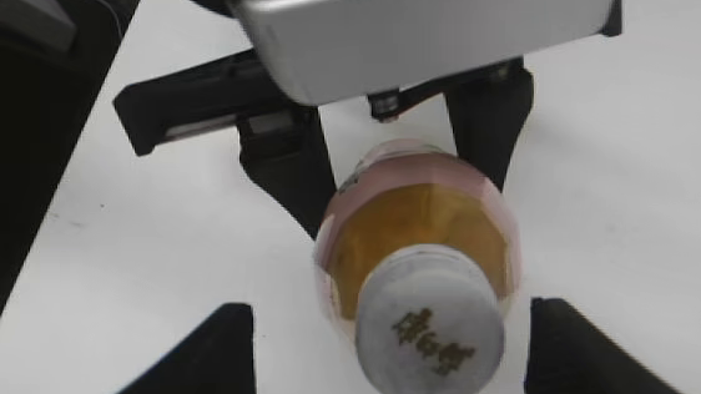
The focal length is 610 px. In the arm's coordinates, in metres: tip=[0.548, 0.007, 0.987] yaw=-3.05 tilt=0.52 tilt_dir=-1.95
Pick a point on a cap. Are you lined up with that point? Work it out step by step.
Cap: at (430, 331)
Going straight down, the gripper lands at: (396, 348)
Error right in the image ≈ 0.005 m
Error up in the image ≈ 0.004 m
Image right, in the arm's axes = (cos(yaw), sin(yaw)) = (cos(-3.05), sin(-3.05)) = (-0.996, -0.091)
Image up, in the arm's axes = (-sin(yaw), cos(yaw)) = (0.091, -0.996)
Move = error right · image right + error up · image up = 0.005 · (-0.996, -0.091) + 0.004 · (0.091, -0.996) = (-0.005, -0.004) m
Goal = tip + move = (0.548, 0.007) + (-0.005, -0.004) = (0.543, 0.003) m
Length of the move = √((-0.005)² + (-0.004)²) = 0.006 m
Lined up (within 0.02 m)? 0.006 < 0.02, so yes
